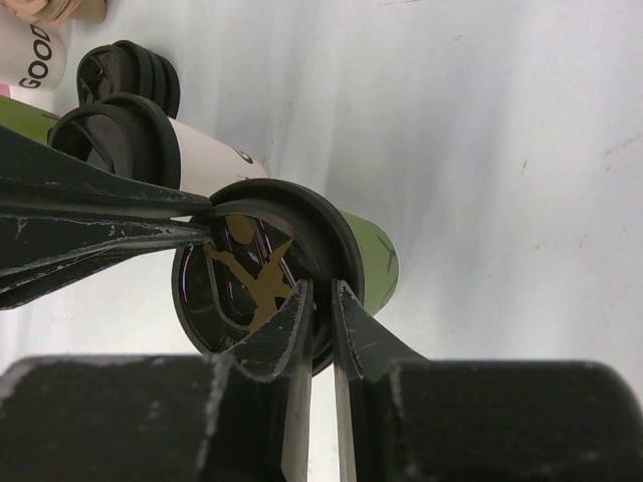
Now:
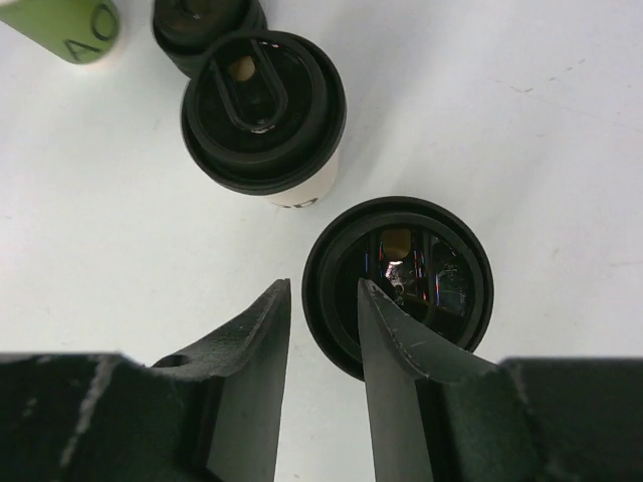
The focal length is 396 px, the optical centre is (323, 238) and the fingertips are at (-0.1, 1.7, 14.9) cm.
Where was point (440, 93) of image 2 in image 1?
[336, 50]
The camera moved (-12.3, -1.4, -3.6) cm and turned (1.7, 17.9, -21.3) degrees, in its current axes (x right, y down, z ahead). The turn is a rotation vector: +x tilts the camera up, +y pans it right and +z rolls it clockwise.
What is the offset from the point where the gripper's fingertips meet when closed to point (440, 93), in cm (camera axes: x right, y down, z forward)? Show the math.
In image 1: (336, 50)
Lens distortion: small
With the camera's turn undone = (336, 50) rotated by (-1.7, -17.9, 21.3) degrees = (280, 57)
Parallax in x = 280 - 440 = -160 px
Pixels from centre = 280 - 323 = -43 px
Depth = (focal length * move right - pixels from centre * move ahead) / parallax = (396 * (-12.3) - (-43) * (-3.6)) / (-160) = (-4870.8 - 154.8) / (-160) = -5025.6 / (-160) = 31.4 cm
Right of the camera = (x - centre x) * depth / focal length = (440 - 323) * 31.4 / 396 = 9.3 cm
Down from the camera = (y - centre y) * depth / focal length = (93 - 238) * 31.4 / 396 = -11.5 cm
From the fingertips = (right, down, depth) - fingertips = (9.3, -11.5, 31.4) - (-0.1, 1.7, 14.9) = (9.4, -13.2, 16.5) cm
Between the fingers? no
